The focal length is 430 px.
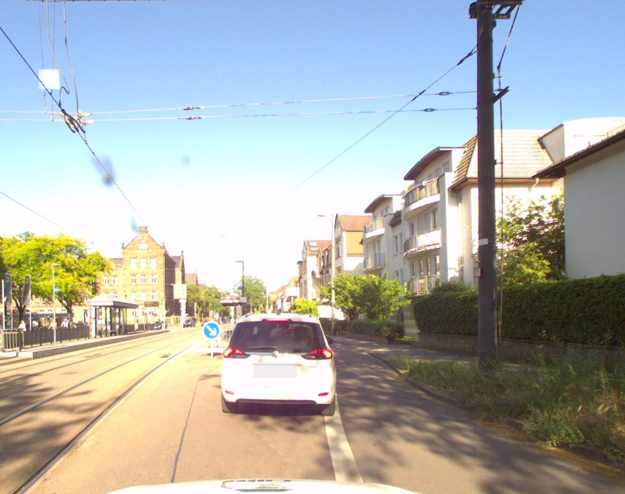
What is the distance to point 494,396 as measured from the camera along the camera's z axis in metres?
6.79

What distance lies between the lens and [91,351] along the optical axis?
20503 millimetres

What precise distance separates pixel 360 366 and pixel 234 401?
25.8ft

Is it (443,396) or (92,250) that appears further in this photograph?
(92,250)

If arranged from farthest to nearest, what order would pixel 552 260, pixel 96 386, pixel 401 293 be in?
pixel 401 293 > pixel 552 260 > pixel 96 386

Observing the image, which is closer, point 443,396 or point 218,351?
point 443,396

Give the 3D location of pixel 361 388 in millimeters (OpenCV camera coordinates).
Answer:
(1046, 3107, 9412)

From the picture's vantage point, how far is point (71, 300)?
1916 inches

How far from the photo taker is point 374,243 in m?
39.8

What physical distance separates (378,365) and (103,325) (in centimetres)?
2607

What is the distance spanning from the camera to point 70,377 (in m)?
10.4

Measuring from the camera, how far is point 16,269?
48395 mm

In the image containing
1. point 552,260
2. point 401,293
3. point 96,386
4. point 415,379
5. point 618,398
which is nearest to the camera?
point 618,398

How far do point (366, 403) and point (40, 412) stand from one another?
572 cm

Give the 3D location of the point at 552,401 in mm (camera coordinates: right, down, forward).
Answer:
(3002, 1970, 5721)

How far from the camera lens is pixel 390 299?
28593 mm

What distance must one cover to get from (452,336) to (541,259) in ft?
16.7

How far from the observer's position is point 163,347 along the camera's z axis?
2272 cm

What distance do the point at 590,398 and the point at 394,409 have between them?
2675 mm

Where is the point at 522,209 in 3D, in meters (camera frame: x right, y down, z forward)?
(11.16, -1.77, 26.01)

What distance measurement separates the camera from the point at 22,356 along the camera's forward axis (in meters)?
15.5

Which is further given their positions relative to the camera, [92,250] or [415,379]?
[92,250]

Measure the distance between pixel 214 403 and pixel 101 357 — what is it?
12.1 meters
